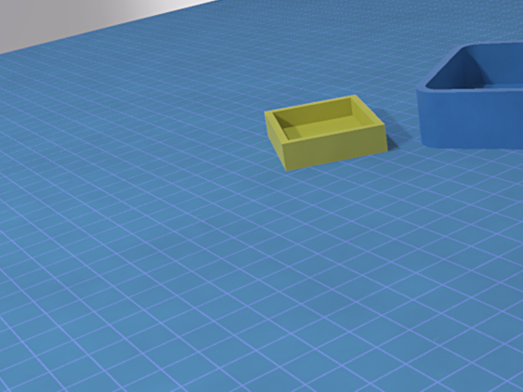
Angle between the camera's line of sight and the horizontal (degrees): 21
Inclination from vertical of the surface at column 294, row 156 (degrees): 0
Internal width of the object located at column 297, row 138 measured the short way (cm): 6.4
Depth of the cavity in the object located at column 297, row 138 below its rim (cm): 1.5
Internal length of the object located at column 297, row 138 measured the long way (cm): 7.7
